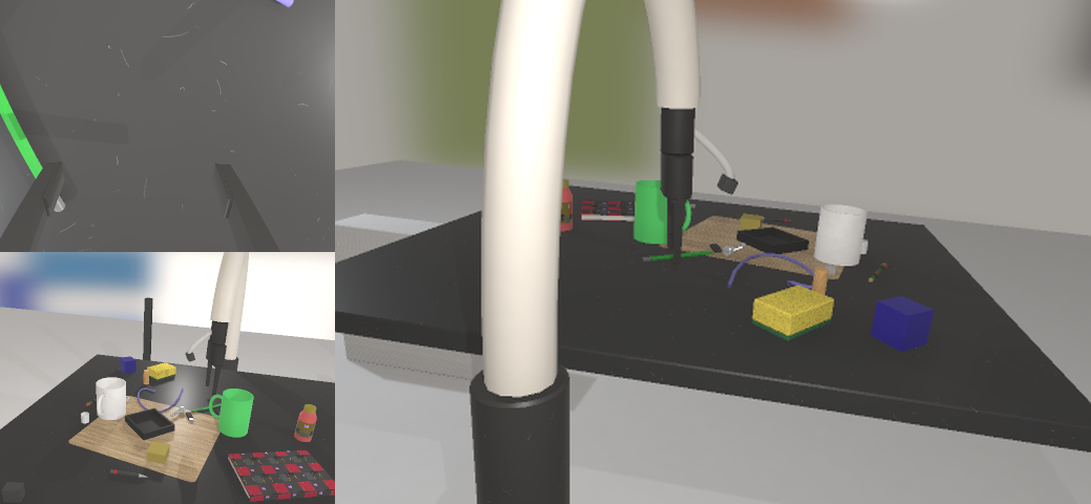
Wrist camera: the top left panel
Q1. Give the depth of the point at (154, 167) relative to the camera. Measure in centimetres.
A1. 16.4 centimetres or so.

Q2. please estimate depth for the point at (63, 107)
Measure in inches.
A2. Close to 5.7 inches.

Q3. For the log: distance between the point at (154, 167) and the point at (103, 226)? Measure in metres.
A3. My estimate is 0.058 metres.

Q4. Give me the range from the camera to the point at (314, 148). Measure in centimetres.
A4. Somewhere near 16.8 centimetres.

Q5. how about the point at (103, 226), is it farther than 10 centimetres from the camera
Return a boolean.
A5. true

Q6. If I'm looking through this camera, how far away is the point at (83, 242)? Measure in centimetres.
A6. 18.9 centimetres or so.

